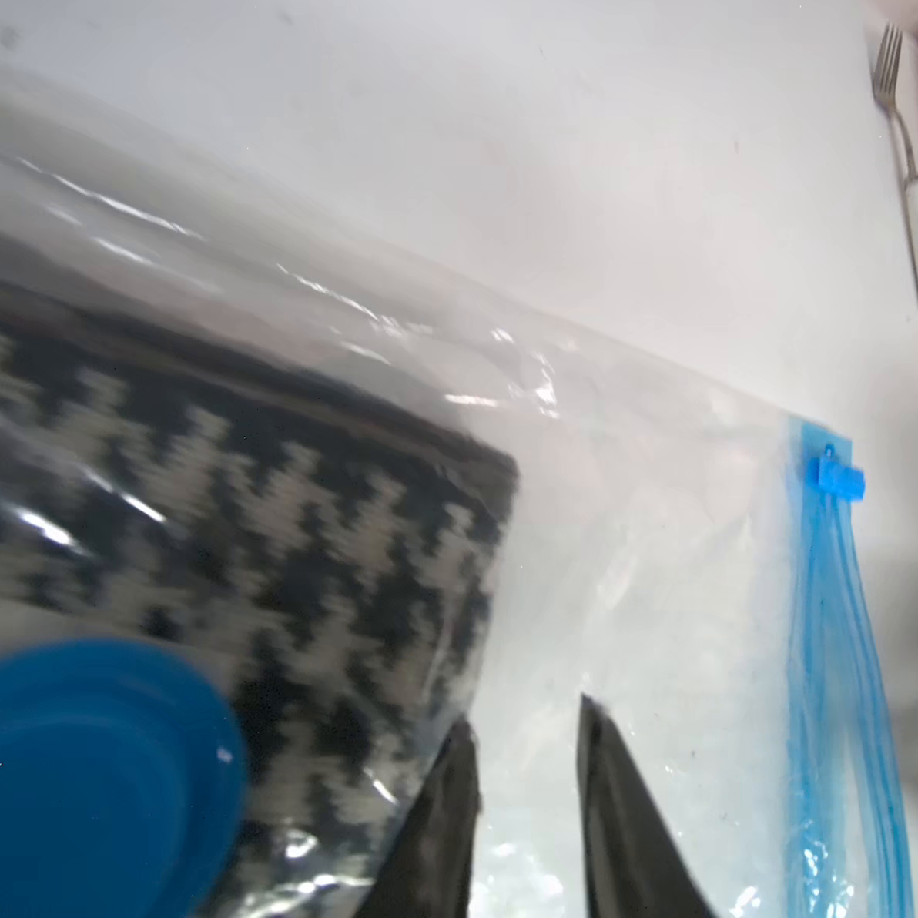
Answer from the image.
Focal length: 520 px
### How far laterally do the gripper fingers have to travel to be aligned with the blue valve at pixel 841,481?
A. left: 146 millimeters B. right: 146 millimeters
B

### find the forward offset of the blue valve at pixel 841,481 from the fingertips along the tool axis
A. 261 millimeters B. 45 millimeters C. 146 millimeters D. 81 millimeters
C

